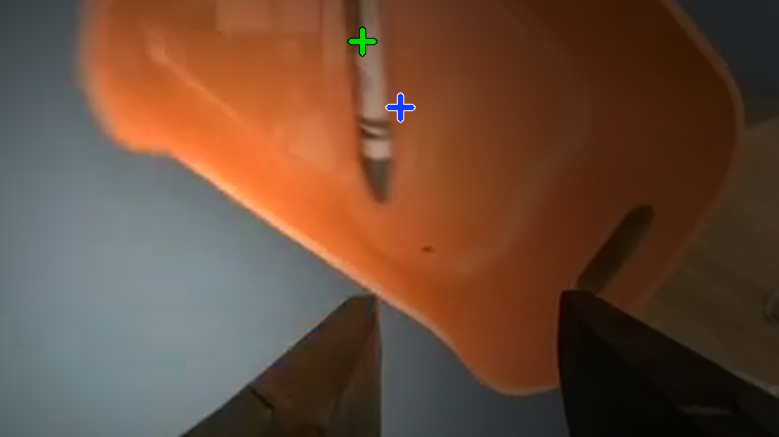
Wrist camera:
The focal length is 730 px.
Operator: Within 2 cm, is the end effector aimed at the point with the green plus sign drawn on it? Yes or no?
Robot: no
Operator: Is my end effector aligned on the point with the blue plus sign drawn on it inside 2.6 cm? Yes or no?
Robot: yes
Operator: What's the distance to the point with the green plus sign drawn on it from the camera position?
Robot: 20.4 cm
